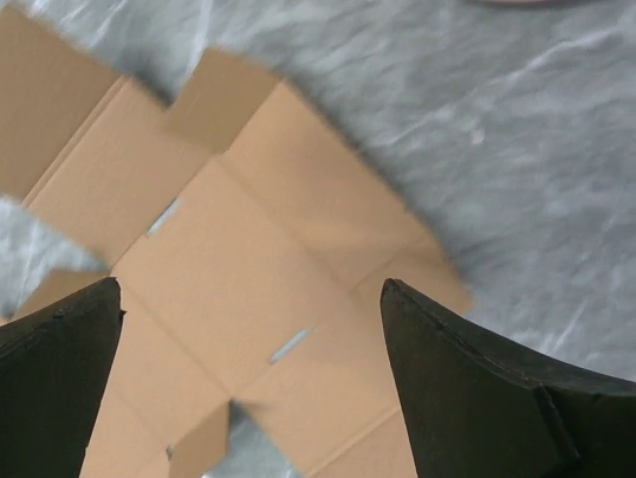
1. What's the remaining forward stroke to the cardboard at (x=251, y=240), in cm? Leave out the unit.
9
